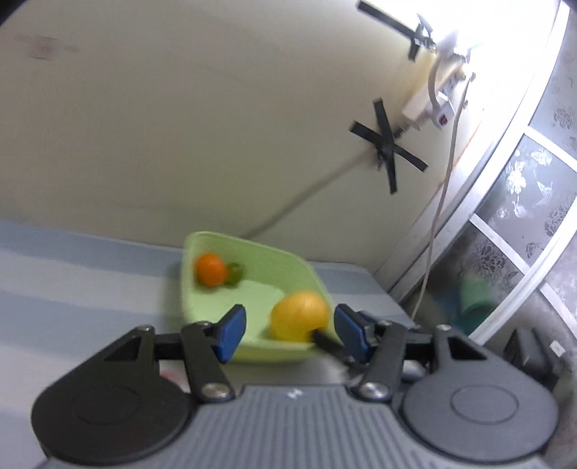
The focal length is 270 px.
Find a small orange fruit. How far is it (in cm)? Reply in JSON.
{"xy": [211, 271], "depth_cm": 31.0}
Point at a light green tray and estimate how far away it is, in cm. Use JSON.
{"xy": [273, 272], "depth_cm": 39.5}
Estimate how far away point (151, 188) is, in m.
0.30
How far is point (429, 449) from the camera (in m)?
0.04
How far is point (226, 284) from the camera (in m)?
0.35
